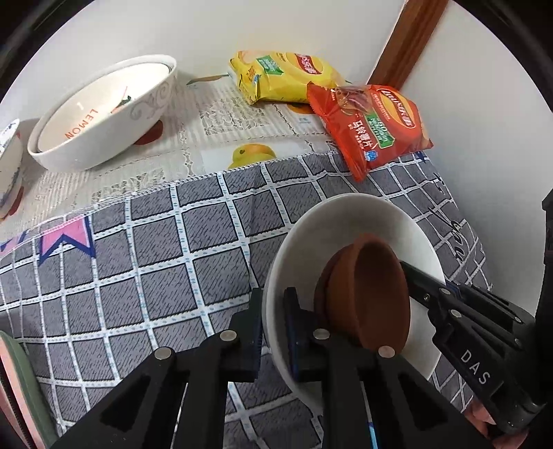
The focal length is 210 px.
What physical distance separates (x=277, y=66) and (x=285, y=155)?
134 mm

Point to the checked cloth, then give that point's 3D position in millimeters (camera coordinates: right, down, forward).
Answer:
[145, 263], at (-93, 16, 135)

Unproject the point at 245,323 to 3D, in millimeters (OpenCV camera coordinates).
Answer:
(-11, 34, 84)

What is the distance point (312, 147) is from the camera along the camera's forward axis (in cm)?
20.6

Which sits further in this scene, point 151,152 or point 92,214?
point 151,152

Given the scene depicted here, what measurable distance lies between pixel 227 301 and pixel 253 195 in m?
0.09

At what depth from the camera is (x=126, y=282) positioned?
12.8 centimetres

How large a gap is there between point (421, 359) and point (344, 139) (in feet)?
0.64

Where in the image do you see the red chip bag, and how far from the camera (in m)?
(373,128), 0.179 m

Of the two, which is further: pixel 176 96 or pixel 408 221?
pixel 176 96

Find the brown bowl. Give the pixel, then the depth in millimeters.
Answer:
(373, 294), 117 millimeters

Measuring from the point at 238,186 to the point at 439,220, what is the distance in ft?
0.79

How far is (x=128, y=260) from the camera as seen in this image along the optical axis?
133mm

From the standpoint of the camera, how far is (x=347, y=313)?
0.270 feet

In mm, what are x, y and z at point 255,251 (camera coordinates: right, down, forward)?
(-13, 8, 156)

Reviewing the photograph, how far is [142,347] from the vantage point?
0.375 ft

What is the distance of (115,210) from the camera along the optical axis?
141mm

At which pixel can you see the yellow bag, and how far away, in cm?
[283,74], 20.2 cm

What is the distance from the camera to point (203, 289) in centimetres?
13.8

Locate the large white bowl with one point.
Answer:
[100,114]

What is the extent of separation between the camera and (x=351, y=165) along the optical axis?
18.4 cm

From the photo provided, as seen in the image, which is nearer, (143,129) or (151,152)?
(143,129)

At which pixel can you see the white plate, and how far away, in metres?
(349, 221), 0.126 metres
